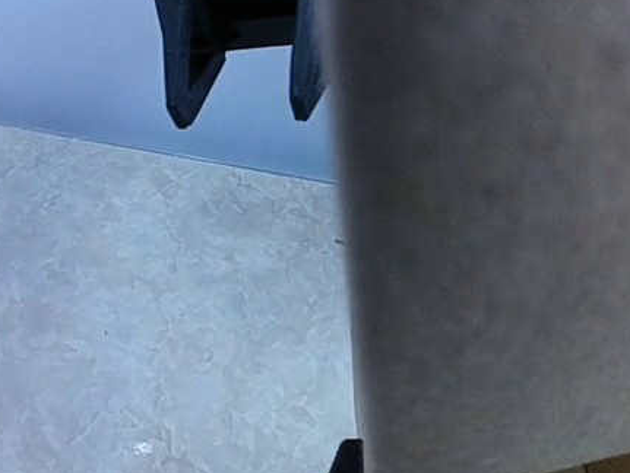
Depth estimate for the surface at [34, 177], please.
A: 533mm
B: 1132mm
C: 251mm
A
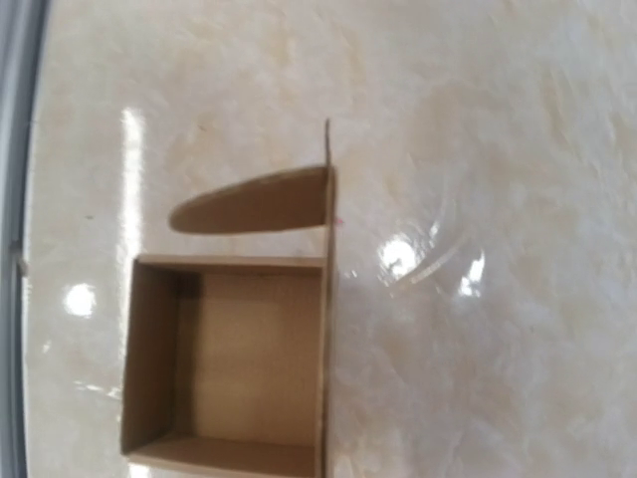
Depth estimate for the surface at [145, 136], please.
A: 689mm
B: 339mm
B
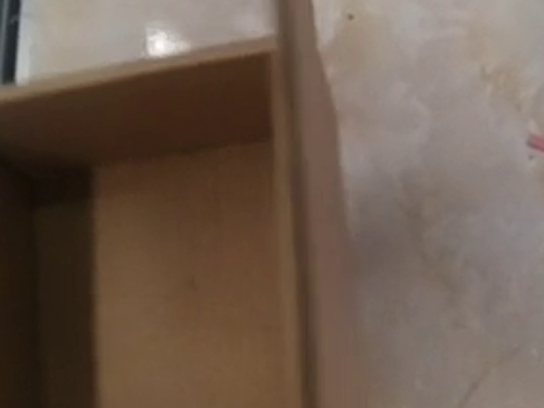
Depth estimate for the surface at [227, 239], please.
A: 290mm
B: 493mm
A
